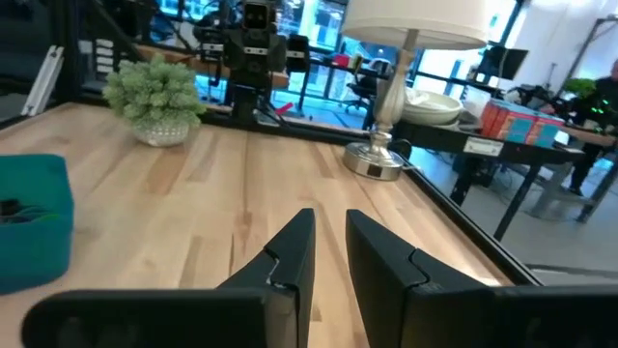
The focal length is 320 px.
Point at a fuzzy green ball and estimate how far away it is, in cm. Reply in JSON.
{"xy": [151, 97], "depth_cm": 47.5}
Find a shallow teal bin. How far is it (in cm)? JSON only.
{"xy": [35, 242], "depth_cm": 23.7}
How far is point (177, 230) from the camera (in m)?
0.36
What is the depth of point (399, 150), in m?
0.79
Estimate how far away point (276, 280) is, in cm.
6.2
